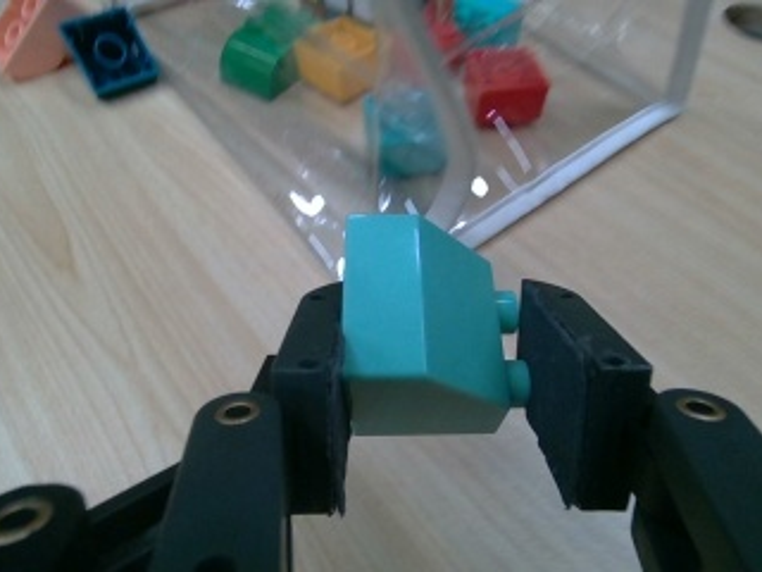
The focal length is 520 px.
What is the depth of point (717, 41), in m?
0.304
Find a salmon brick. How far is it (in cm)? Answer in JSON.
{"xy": [29, 36], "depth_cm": 24.4}
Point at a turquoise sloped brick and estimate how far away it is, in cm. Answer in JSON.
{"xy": [417, 322], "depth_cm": 8.3}
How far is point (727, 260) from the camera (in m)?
0.206
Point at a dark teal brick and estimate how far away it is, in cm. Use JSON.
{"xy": [110, 48], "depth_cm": 24.2}
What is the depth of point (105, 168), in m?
0.224
